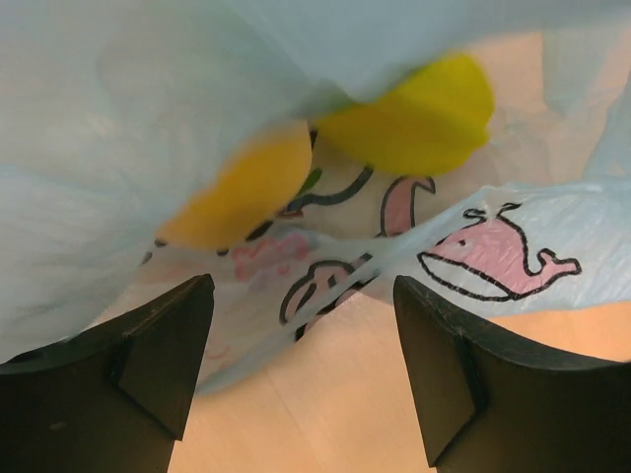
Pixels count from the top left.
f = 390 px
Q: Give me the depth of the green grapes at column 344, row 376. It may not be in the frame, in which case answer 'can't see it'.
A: can't see it
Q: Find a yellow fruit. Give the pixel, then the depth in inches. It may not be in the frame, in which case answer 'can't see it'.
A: column 414, row 113, 6.2 inches
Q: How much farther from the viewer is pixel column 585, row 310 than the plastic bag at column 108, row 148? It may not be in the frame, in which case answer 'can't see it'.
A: Around 2.8 inches, I think.
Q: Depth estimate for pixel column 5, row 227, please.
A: The camera is 6.2 inches from pixel column 5, row 227.
